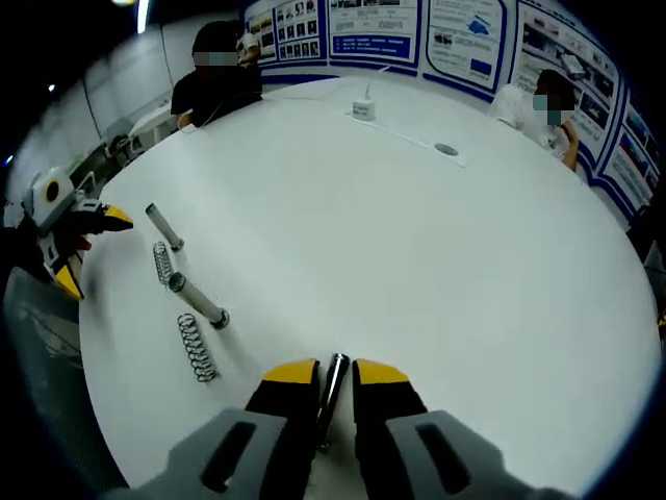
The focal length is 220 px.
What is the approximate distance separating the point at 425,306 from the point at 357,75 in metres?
2.73

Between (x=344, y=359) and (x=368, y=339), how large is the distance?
23mm

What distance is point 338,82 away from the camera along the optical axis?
652 millimetres

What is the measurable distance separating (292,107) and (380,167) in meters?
0.35

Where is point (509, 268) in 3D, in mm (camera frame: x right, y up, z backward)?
(165, -10, -162)

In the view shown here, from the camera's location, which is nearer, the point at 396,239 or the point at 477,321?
the point at 477,321

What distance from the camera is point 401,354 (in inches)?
5.02

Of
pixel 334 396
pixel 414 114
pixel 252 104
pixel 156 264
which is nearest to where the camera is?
pixel 334 396

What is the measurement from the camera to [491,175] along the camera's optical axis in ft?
0.84

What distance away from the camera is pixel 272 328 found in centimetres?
14.0

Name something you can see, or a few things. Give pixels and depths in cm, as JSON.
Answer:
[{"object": "fallen pin", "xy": [331, 398], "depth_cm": 10.7}]

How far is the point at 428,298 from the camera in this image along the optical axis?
0.15 metres

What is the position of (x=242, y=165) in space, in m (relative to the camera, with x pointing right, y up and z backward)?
(-0.132, 0.130, -0.269)

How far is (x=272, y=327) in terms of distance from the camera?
140mm

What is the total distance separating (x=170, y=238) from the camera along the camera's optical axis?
6.68 inches

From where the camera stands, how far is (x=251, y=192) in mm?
229

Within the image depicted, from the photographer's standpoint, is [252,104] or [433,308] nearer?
[433,308]

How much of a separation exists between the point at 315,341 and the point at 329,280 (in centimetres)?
4.6
